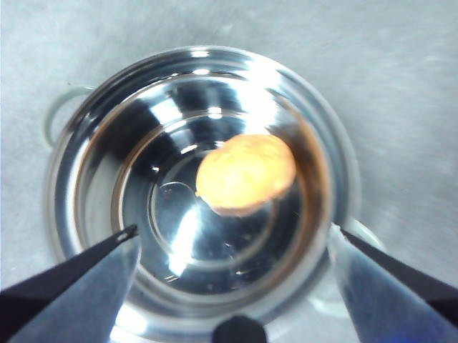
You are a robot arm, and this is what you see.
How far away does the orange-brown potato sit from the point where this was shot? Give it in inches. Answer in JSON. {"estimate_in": 10.6}
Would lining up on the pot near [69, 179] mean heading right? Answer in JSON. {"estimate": false}
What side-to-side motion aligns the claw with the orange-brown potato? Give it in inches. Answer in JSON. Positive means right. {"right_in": 0.4}
